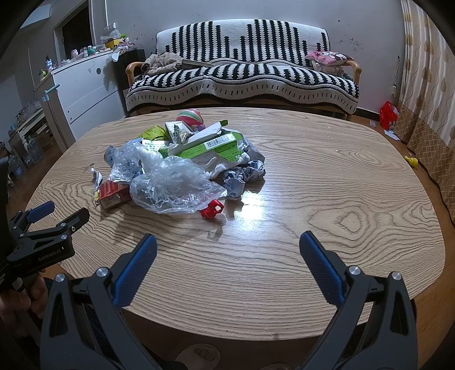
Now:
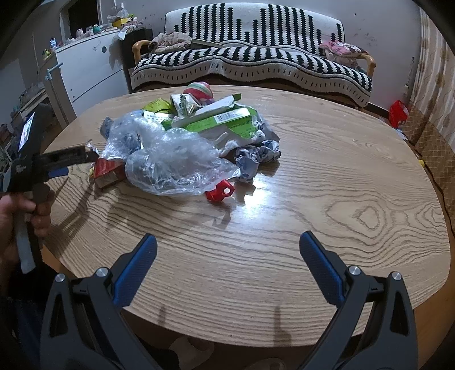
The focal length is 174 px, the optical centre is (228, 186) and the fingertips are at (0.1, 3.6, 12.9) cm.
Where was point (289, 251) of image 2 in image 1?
[274, 256]
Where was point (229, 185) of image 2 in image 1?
[218, 203]
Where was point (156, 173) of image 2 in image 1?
[156, 195]
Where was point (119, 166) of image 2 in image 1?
[123, 189]
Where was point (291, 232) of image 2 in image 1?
[276, 240]
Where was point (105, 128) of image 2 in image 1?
[109, 155]
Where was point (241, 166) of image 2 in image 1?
[229, 186]
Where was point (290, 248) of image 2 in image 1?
[275, 254]
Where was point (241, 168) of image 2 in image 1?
[228, 188]
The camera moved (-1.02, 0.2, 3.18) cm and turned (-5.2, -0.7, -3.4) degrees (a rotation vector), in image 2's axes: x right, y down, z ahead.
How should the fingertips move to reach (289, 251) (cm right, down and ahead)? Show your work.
In image 1: (274, 256)
Lens distortion: too large to triangulate
Estimated depth ≈ 15.9 cm
Right of the camera ≈ 6.1 cm
Down from the camera ≈ 6.6 cm
From the fingertips = (right, down, depth) - fingertips = (6.1, 6.6, 15.9) - (0.1, 3.6, 12.9) = (6.0, 3.0, 3.0) cm
Between the fingers? no
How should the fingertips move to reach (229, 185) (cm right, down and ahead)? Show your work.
In image 1: (218, 203)
Lens distortion: small
Without the rotation = (218, 203) rotated by (5.2, 0.7, 3.4) degrees = (220, 187)
Disparity in x = 220 - 229 = -9 px, too small to triangulate
Estimated depth ≈ 17.6 cm
Right of the camera = (x - centre x) · depth / focal length = (229 - 228) · 17.6 / 174 = 0.1 cm
Down from the camera = (y - centre y) · depth / focal length = (185 - 186) · 17.6 / 174 = -0.1 cm
From the fingertips = (right, down, depth) - fingertips = (0.1, -0.1, 17.6) - (0.1, 3.6, 12.9) = (0.0, -3.7, 4.7) cm
Between the fingers? no
